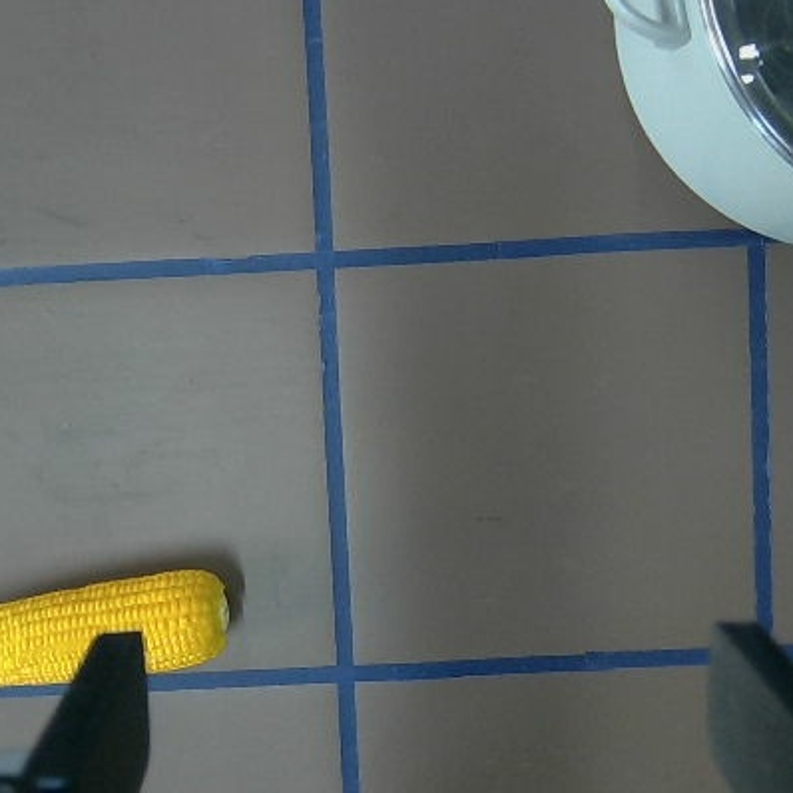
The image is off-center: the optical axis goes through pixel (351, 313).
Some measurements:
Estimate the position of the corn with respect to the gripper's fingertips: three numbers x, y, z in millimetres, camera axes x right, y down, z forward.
(-182, 116, 327)

